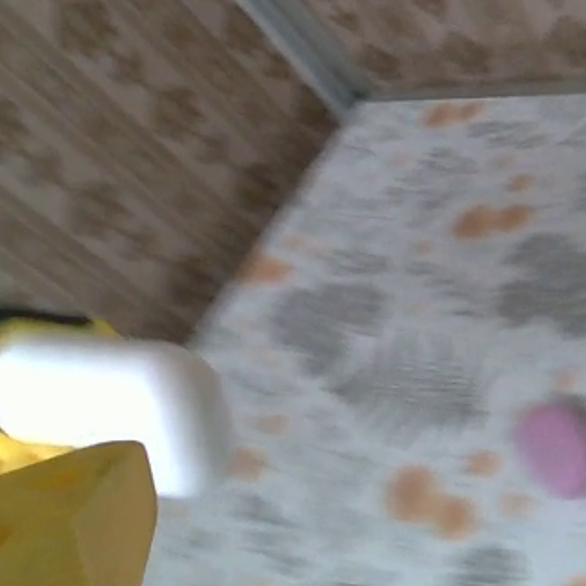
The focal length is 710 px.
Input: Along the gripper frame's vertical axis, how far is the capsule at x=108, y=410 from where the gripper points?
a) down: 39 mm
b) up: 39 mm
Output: a) down: 39 mm
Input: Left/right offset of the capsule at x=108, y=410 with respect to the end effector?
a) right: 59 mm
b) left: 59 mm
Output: b) left: 59 mm
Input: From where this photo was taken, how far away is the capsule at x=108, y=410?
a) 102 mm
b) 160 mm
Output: b) 160 mm
